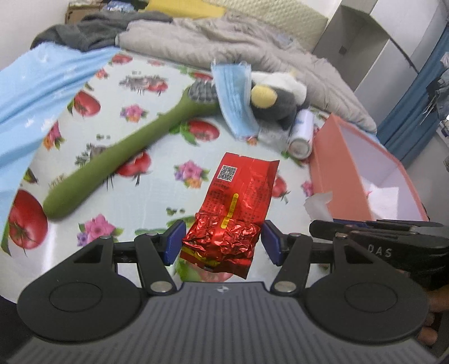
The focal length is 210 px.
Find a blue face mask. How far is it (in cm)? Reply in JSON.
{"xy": [233, 101], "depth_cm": 45.8}
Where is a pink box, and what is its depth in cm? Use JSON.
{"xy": [336, 168], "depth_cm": 35.7}
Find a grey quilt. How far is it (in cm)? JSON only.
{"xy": [238, 48], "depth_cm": 61.4}
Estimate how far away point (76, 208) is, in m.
0.22
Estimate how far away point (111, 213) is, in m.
0.24
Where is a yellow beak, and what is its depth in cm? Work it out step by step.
Location: (264, 96)
Opposite edges: (250, 95), (277, 98)
Span in pixels = √((277 - 250)² + (98 - 95)²) = 27 px
True span ≈ 5.8 cm
Distance = focal length × true span / span in pixels = 210 × 5.8 / 27 = 45.1 cm
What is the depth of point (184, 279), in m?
0.22
